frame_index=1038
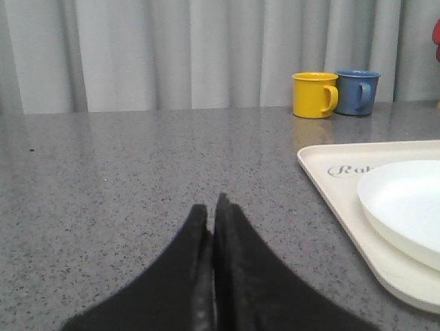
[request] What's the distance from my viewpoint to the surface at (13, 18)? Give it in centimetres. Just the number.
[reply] 62.5
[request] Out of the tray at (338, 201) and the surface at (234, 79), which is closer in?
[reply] tray at (338, 201)
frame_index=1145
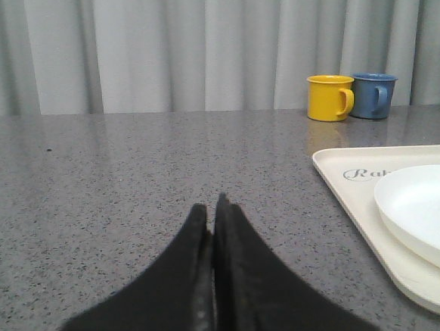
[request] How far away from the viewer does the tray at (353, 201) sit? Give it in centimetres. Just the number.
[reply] 35.3
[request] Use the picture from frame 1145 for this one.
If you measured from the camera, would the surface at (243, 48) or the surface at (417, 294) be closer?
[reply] surface at (417, 294)
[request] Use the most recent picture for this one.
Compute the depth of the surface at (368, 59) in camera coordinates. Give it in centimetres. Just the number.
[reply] 72.2
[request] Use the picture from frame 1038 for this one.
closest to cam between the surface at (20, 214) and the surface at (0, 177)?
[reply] surface at (20, 214)
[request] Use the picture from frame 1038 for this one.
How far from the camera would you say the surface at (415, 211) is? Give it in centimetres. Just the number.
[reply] 32.9
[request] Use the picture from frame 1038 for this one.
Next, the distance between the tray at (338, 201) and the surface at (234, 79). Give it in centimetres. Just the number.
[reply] 42.3
